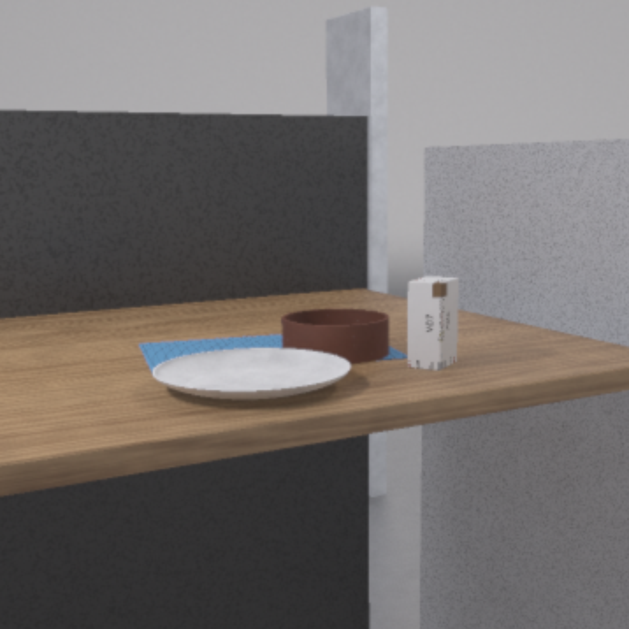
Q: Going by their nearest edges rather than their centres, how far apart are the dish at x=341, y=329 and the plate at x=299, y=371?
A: About 1.4 cm
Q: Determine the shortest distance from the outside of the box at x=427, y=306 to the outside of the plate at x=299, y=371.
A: About 8.9 cm
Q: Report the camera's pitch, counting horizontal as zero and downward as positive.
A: About 9 degrees
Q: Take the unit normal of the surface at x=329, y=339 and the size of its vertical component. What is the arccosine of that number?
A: About 90 degrees
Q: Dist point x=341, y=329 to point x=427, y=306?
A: About 10.8 cm
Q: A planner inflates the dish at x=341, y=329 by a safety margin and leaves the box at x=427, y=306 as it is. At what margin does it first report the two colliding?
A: About 4.6 cm
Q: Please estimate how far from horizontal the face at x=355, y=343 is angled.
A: About 90 degrees
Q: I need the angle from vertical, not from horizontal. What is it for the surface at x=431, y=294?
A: About 0 degrees
